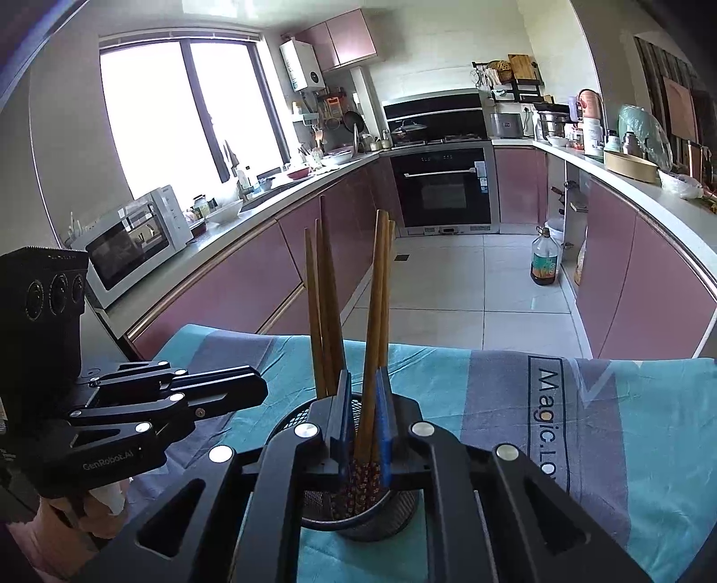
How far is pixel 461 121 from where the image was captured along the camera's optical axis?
1.816m

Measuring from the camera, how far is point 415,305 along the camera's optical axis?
1.566 metres

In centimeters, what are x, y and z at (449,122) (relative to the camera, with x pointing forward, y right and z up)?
(185.5, 75.9, 159.9)

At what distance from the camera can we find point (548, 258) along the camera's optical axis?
128.1cm

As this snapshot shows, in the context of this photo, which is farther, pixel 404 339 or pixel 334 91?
pixel 334 91

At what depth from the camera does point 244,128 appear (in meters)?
1.551

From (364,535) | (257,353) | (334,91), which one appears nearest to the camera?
(364,535)

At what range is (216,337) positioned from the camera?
0.424 m

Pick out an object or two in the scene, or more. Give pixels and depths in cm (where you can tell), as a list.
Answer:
- black mesh holder (386,516)
- oil bottle (545,260): 129.4 cm

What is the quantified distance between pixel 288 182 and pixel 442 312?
119.6cm

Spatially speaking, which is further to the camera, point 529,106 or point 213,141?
point 529,106

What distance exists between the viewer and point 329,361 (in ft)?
0.513

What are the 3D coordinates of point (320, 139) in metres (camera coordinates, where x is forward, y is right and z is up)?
(1.920, -0.329, 1.399)

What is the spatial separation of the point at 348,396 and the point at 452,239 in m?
2.233

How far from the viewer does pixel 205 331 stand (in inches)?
17.93

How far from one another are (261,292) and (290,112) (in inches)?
67.75

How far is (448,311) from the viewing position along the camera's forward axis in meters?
1.451

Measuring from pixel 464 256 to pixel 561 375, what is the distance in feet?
5.858
